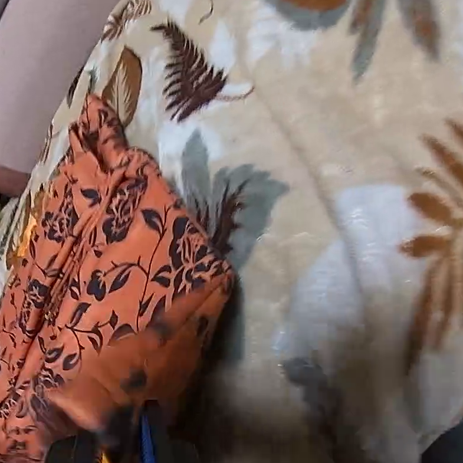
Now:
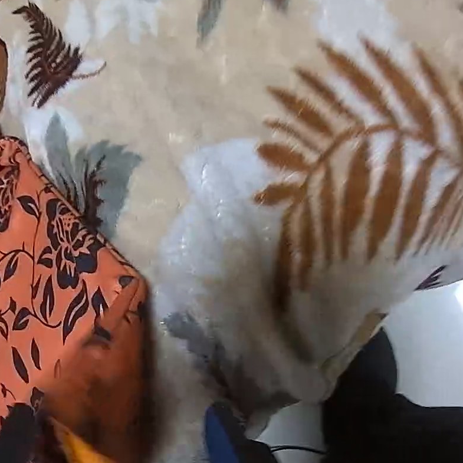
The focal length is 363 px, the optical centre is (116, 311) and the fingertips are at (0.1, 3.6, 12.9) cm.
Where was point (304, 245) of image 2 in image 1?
[445, 303]
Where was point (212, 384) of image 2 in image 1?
[319, 439]
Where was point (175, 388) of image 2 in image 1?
[276, 436]
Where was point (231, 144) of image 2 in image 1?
[382, 187]
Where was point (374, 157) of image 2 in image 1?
out of view
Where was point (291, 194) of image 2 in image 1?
[437, 248]
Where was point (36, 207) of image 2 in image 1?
[161, 223]
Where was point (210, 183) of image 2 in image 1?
[359, 224]
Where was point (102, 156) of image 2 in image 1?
[246, 179]
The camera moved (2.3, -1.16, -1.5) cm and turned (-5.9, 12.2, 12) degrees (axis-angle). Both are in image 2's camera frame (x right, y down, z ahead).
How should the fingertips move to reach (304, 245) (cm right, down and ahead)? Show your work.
Same point in image 1: (445, 303)
Lens distortion: too large to triangulate
Estimated depth ≈ 14.3 cm
Right of the camera ≈ 8.3 cm
Down from the camera ≈ -3.0 cm
From the fingertips = (right, down, depth) − fingertips = (8.3, -3.0, 14.3) − (0.1, 3.6, 12.9) = (8.2, -6.6, 1.4) cm
Between the fingers? no
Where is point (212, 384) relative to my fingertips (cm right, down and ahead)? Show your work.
Same point in image 1: (319, 439)
Lens distortion: too large to triangulate
Estimated depth ≈ 18.6 cm
Right of the camera ≈ 5.1 cm
Down from the camera ≈ 3.9 cm
From the fingertips = (right, down, depth) − fingertips = (5.1, 3.9, 18.6) − (0.1, 3.6, 12.9) = (5.0, 0.3, 5.7) cm
Between the fingers? no
